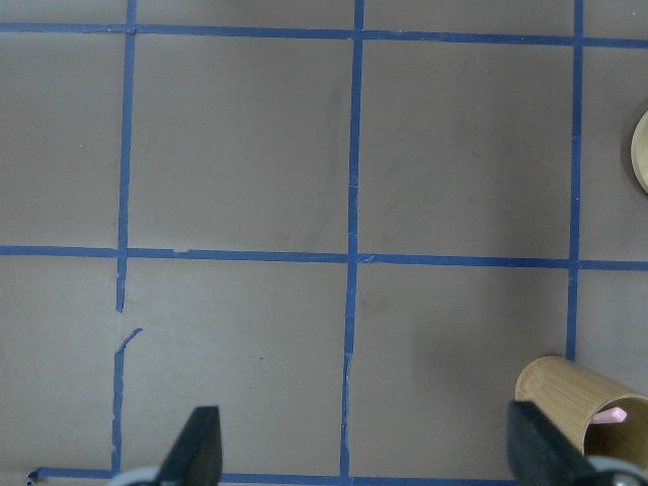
fingertip distance (the wooden cup): 339 mm
